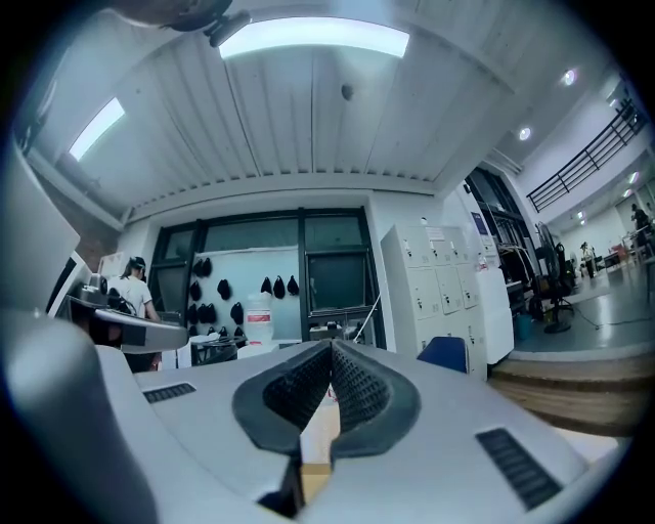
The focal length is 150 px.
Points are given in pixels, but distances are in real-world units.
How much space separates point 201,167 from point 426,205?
3731 mm

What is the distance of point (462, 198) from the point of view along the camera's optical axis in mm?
2654

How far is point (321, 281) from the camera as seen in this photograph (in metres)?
2.333

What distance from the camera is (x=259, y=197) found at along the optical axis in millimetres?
2180

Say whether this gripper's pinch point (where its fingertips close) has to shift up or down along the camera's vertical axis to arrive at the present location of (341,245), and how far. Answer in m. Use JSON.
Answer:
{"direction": "up", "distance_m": 0.344}

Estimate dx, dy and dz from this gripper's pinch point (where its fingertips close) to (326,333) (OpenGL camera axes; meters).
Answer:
(-0.057, -0.901, -1.929)

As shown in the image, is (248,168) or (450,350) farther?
(248,168)

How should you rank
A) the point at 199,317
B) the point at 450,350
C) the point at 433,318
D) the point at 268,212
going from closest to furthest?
the point at 450,350
the point at 433,318
the point at 199,317
the point at 268,212

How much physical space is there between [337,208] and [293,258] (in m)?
1.166

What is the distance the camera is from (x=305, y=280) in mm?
2134

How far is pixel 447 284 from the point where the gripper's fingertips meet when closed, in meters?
1.812

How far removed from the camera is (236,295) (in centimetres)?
207.6

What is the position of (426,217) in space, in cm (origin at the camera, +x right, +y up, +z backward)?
(159.6, 78.6, -233.0)

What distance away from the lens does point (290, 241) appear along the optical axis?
7.945 feet

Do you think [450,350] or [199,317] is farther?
[199,317]

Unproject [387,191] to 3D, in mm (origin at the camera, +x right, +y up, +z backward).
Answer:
(945, 1224, -2415)

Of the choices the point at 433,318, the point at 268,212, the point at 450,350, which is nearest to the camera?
the point at 450,350

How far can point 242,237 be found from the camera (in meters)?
2.375

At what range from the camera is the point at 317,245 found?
95.88 inches

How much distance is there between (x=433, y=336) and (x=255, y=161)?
3.042m

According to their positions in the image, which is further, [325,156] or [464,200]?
[464,200]

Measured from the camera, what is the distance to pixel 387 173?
90.98 inches

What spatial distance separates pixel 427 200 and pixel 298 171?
2302mm

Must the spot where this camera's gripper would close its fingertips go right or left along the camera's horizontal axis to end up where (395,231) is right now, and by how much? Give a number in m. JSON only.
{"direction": "right", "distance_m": 0.703}

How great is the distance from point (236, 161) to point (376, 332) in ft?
10.655

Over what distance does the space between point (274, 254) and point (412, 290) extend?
195.4 cm

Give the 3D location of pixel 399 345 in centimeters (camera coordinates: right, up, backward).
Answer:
(77.4, -92.9, -157.1)
